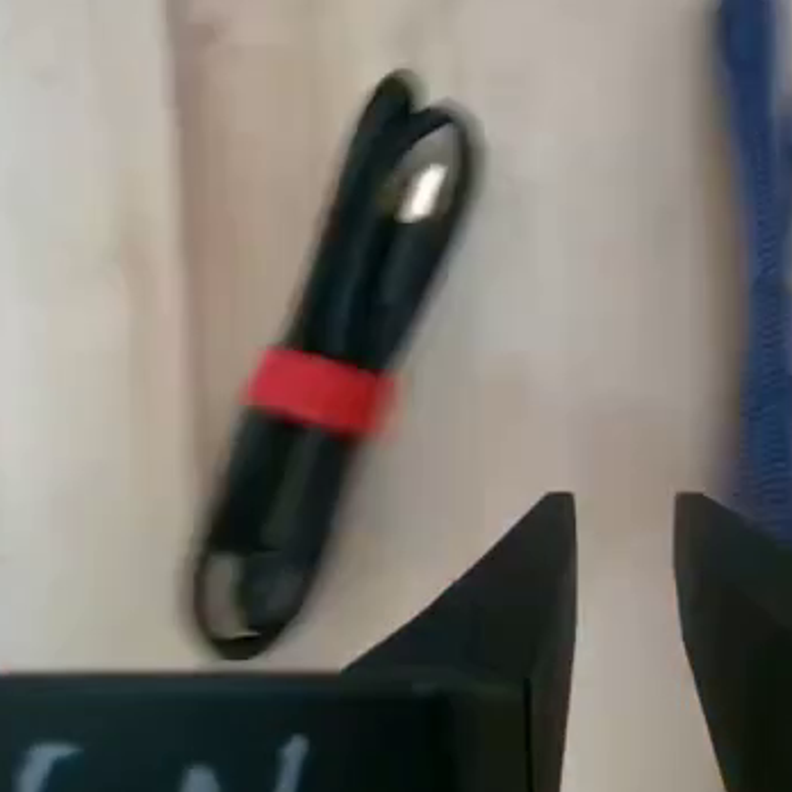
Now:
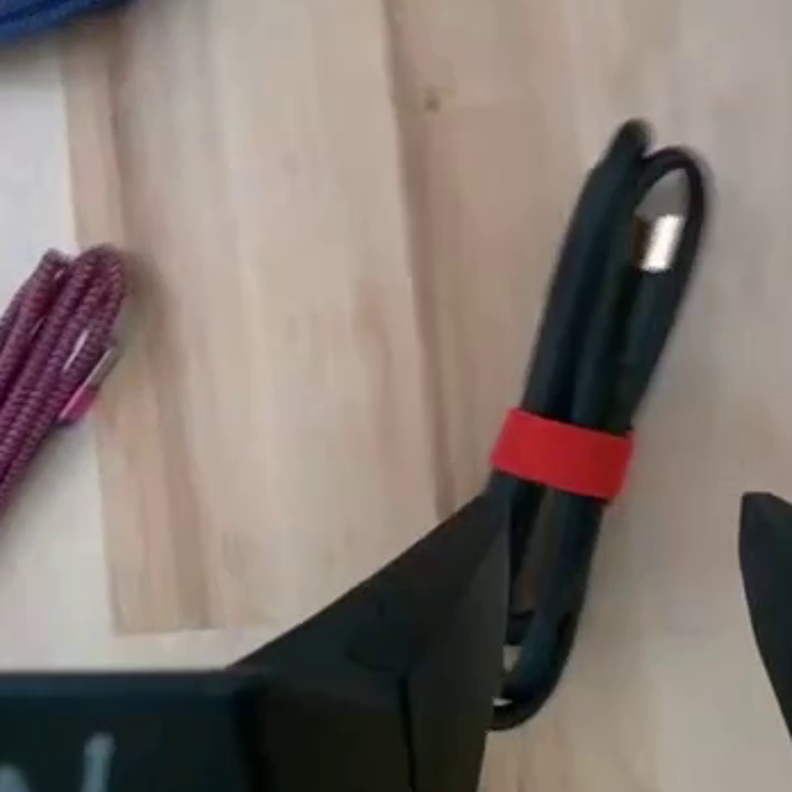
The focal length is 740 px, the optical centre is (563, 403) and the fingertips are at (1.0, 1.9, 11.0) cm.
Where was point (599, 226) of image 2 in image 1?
[361, 169]
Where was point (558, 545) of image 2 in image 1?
[307, 481]
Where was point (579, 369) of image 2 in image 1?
[339, 305]
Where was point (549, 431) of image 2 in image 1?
[307, 368]
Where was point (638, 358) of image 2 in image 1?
[398, 302]
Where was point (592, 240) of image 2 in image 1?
[355, 181]
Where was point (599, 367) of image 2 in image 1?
[358, 307]
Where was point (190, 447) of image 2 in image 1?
out of view
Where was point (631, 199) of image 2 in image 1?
[394, 149]
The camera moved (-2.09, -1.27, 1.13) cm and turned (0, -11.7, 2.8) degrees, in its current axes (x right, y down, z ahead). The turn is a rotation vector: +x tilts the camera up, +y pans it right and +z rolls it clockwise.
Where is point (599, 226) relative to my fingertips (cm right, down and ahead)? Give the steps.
Match in image 1: (361, 169)
Lens distortion: small
Without the rotation = (361, 169) rotated by (0, 11.7, -2.8) degrees = (506, 183)
Disparity in x = 506 − 599 = -93 px
Pixels from centre = 506 − 563 = -57 px
Depth = (focal length × move right − pixels from centre × move ahead) ÷ disparity = (740 × (-2.09) − (-57) × 1.13) ÷ (-93) = (-1546.6 − (-64.41)) ÷ (-93) = -1482.19 ÷ (-93) = 15.9 cm
Right of the camera = (x − centre x) × depth ÷ focal length = (599 − 563) × 15.9 ÷ 740 = 0.8 cm
Down from the camera = (y − centre y) × depth ÷ focal length = (226 − 403) × 15.9 ÷ 740 = -3.8 cm
From the fingertips = (right, down, depth) − fingertips = (0.8, -3.8, 15.9) − (1.0, 1.9, 11.0) = (-0.2, -5.7, 4.9) cm
If I closed now, would that point be between the fingertips? no
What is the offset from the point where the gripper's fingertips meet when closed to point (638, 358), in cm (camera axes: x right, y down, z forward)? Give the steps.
Match in image 1: (398, 302)
Lens distortion: small
Without the rotation = (398, 302) rotated by (0, 11.7, -2.8) degrees = (547, 309)
Disparity in x = 547 − 638 = -91 px
Pixels from centre = 547 − 563 = -16 px
Depth = (focal length × move right − pixels from centre × move ahead) ÷ disparity = (740 × (-2.09) − (-16) × 1.13) ÷ (-91) = (-1546.6 − (-18.08)) ÷ (-91) = -1528.52 ÷ (-91) = 16.8 cm
Right of the camera = (x − centre x) × depth ÷ focal length = (638 − 563) × 16.8 ÷ 740 = 1.7 cm
Down from the camera = (y − centre y) × depth ÷ focal length = (358 − 403) × 16.8 ÷ 740 = -1.0 cm
From the fingertips = (right, down, depth) − fingertips = (1.7, -1.0, 16.8) − (1.0, 1.9, 11.0) = (0.7, -2.9, 5.8) cm
If I closed now, would that point be between the fingertips? no
